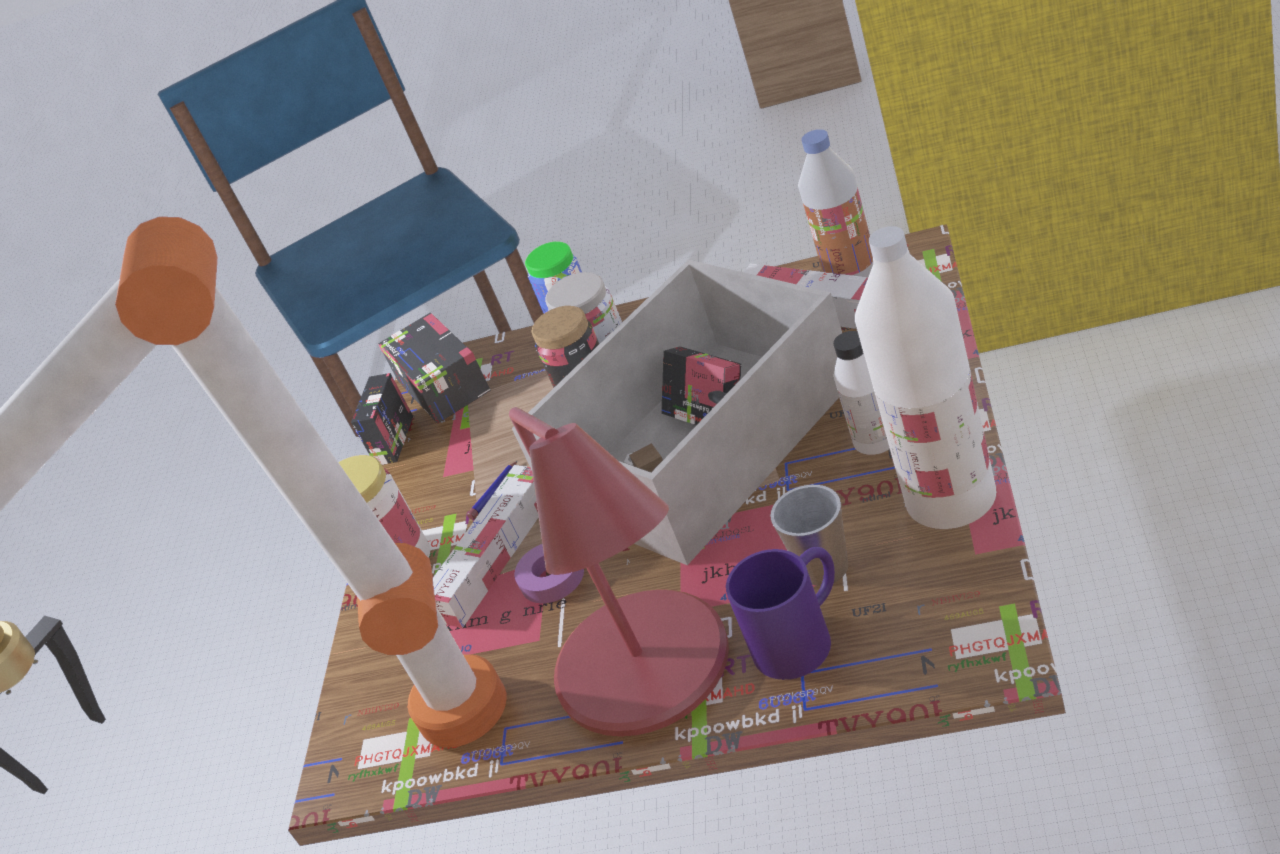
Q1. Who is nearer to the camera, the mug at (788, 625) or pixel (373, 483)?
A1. Should be the mug at (788, 625).

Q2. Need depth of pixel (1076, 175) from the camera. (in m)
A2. The camera is 2.58 m from pixel (1076, 175).

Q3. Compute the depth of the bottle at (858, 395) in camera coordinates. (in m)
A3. I'd say 1.50 m.

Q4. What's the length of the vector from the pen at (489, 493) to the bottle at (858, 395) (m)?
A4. Best guess: 0.44 m.

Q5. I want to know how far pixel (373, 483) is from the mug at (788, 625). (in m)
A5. Just about 0.48 m.

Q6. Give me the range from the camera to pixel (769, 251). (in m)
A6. Around 3.31 m.

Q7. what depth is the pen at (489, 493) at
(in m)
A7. Estimated at 1.68 m.

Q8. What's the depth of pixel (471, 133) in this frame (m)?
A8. About 4.20 m from the camera.

